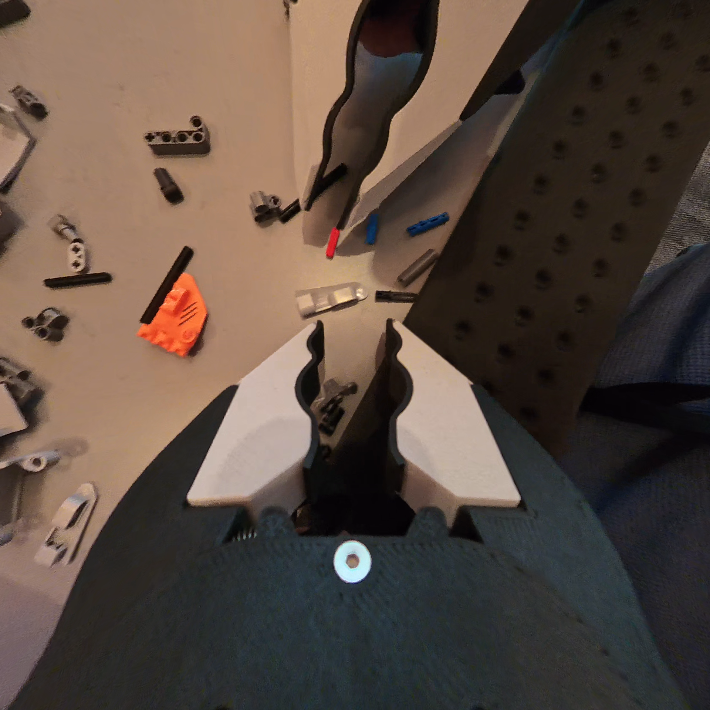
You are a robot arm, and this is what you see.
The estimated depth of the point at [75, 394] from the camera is 15.5 centimetres.
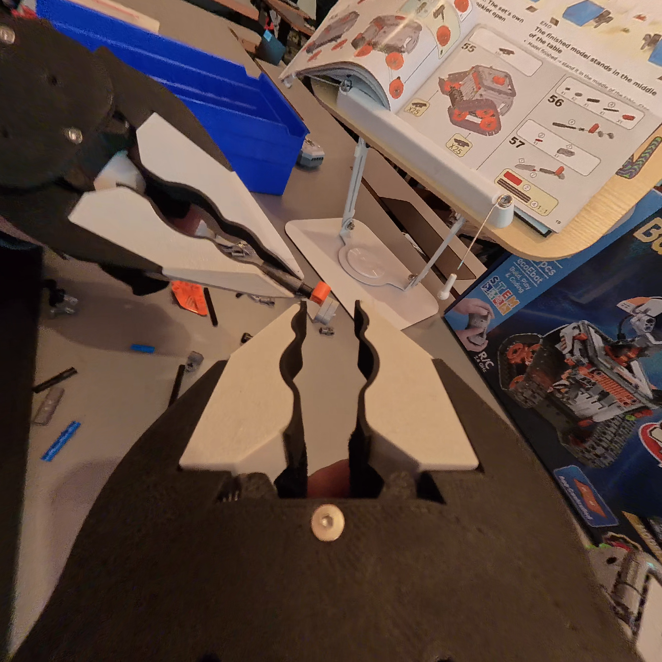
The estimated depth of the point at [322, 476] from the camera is 21.7 centimetres.
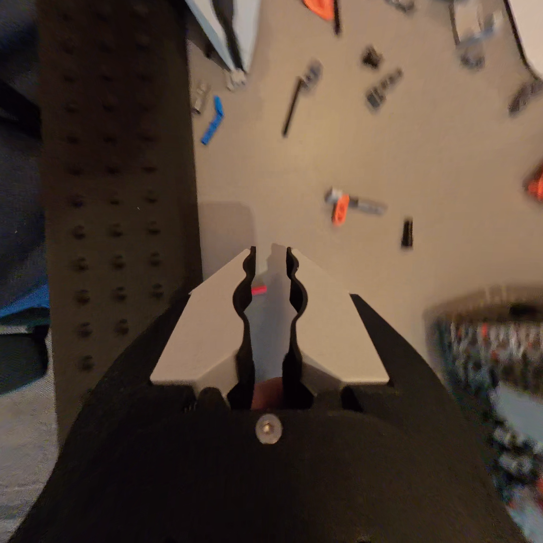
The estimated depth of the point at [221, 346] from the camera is 7.2 centimetres.
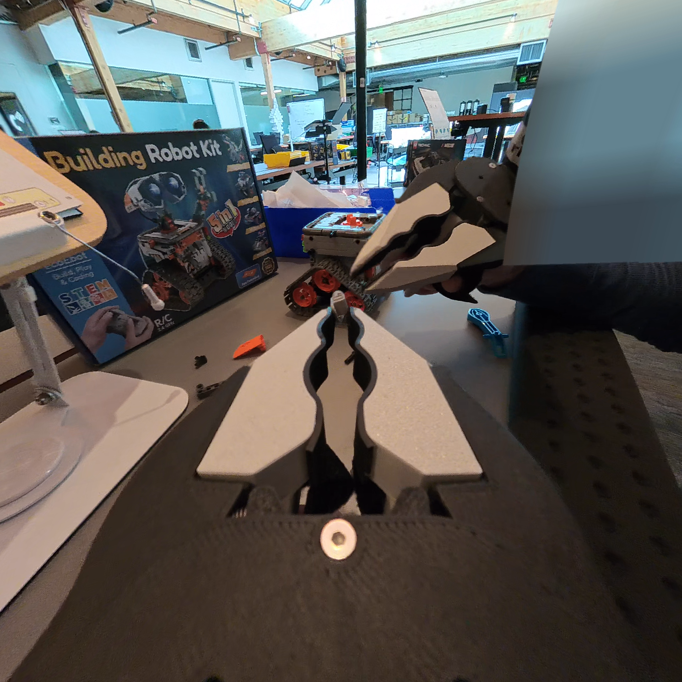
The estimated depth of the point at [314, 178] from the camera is 298.2 centimetres.
